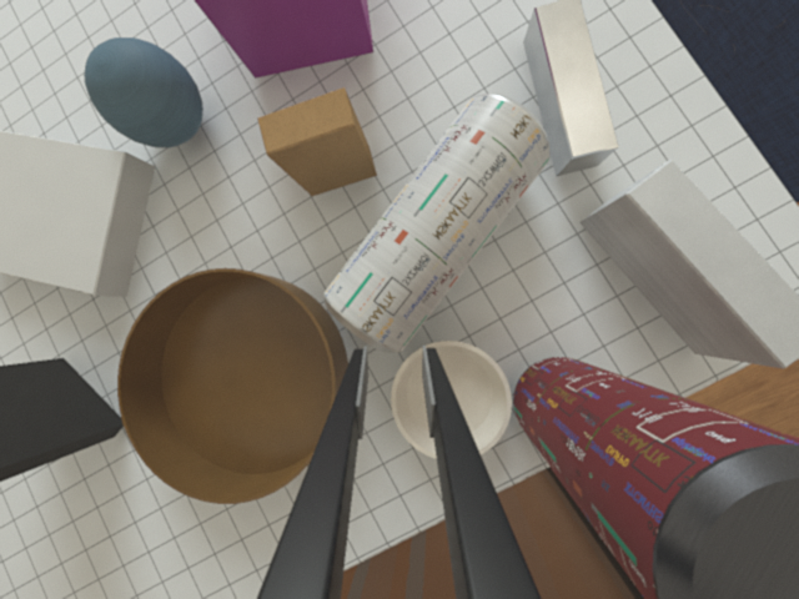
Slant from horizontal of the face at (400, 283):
15°
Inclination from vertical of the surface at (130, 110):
40°
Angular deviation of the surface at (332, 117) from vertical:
90°
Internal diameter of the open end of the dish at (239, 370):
0.128 metres
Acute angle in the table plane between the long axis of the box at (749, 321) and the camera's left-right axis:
52°
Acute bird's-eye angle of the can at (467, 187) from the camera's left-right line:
52°
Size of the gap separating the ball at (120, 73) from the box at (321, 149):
0.067 metres
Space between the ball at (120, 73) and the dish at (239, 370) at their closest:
0.086 metres
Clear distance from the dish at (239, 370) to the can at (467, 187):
0.010 metres
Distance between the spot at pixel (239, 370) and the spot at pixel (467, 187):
0.179 metres
